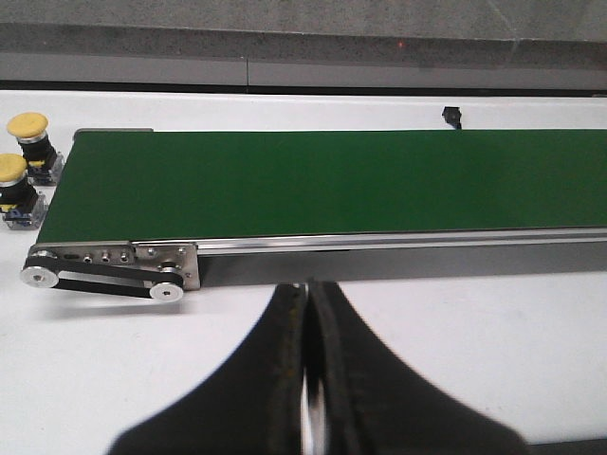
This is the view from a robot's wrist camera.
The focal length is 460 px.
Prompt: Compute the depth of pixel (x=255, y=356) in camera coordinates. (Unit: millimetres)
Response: Approximately 81 mm.

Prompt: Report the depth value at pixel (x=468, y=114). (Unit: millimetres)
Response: Approximately 674 mm.

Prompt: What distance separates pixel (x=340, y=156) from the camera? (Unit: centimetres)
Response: Approximately 48.2 cm.

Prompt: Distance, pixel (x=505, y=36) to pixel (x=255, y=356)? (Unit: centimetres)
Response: Approximately 67.3 cm.

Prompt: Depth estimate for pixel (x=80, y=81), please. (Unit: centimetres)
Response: Approximately 65.3 cm.

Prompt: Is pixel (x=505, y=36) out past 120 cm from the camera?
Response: Nope.

